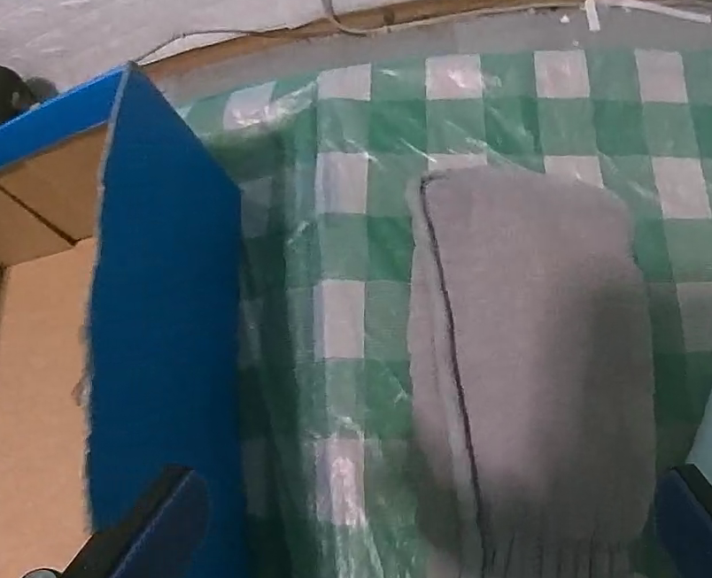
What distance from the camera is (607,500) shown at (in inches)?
6.25

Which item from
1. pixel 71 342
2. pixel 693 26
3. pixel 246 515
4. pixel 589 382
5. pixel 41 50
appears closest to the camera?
pixel 589 382

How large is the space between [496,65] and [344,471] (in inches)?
8.63

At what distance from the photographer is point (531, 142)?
263 mm

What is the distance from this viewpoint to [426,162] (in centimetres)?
26.7

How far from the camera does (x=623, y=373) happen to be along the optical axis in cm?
18.3

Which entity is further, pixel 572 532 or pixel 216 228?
pixel 216 228

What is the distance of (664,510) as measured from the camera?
8.8cm

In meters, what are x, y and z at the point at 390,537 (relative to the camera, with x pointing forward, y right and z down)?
(0.204, 0.012, 0.101)

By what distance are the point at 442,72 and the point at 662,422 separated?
8.33 inches

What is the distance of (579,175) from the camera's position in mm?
255

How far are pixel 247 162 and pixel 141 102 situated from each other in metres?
0.099

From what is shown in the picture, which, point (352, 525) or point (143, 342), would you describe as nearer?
point (143, 342)

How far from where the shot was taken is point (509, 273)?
0.683ft

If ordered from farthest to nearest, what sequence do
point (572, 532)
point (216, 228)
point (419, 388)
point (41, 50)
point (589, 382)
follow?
point (41, 50)
point (216, 228)
point (419, 388)
point (589, 382)
point (572, 532)

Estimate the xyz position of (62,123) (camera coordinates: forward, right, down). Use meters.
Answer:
(0.221, -0.140, -0.077)

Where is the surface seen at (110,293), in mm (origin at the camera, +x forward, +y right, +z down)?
(166, -81, 1)

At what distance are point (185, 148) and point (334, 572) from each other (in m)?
0.196

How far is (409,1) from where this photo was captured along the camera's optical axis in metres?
0.795

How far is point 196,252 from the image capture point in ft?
0.771

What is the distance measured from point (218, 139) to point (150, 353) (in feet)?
0.527

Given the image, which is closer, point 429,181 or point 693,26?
point 429,181

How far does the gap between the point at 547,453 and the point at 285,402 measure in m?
0.119
